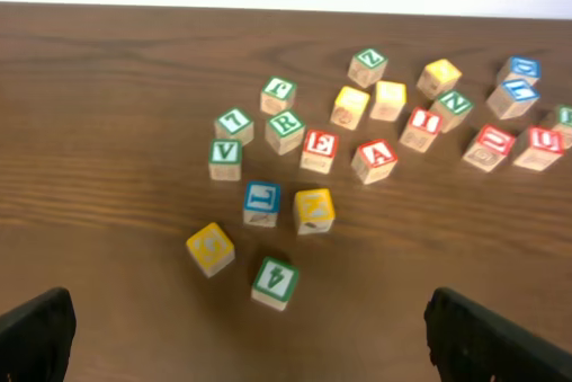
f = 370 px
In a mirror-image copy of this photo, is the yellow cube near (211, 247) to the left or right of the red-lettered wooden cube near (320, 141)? right
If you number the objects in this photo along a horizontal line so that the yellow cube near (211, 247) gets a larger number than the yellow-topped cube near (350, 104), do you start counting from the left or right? right
